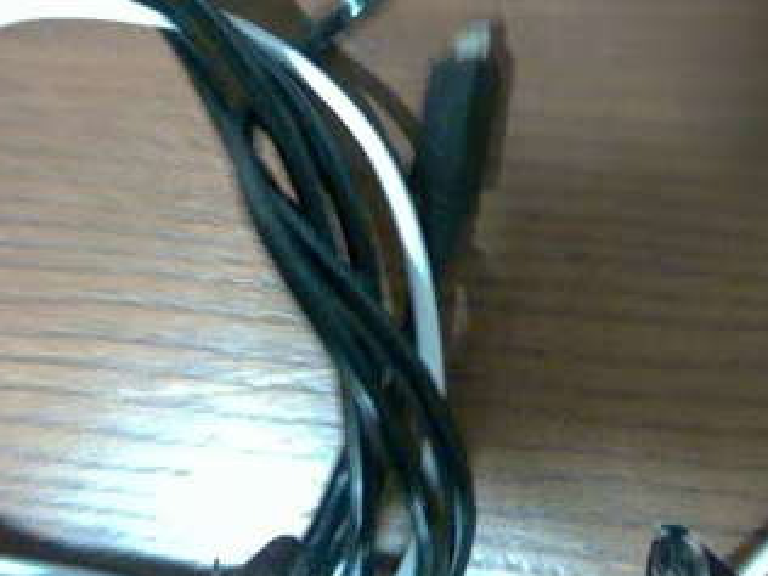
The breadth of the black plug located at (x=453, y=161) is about thirteen millimetres.
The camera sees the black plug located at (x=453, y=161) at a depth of one hundred twenty-nine millimetres.
